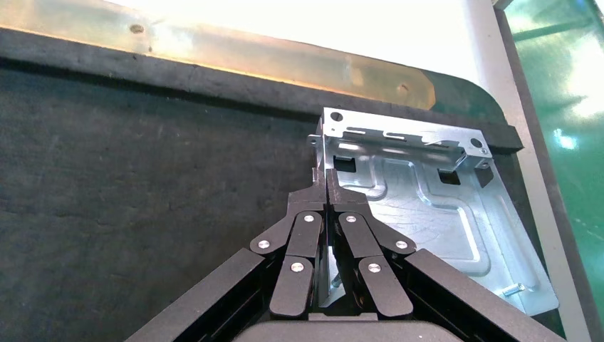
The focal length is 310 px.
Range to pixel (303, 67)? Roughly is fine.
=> ~9 inches
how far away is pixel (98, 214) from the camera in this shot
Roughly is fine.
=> ~6 inches
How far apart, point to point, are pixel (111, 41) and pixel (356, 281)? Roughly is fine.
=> ~8 inches
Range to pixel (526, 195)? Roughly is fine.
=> ~10 inches
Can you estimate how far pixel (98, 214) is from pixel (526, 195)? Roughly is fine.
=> ~12 inches
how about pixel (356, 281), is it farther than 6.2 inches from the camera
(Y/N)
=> N
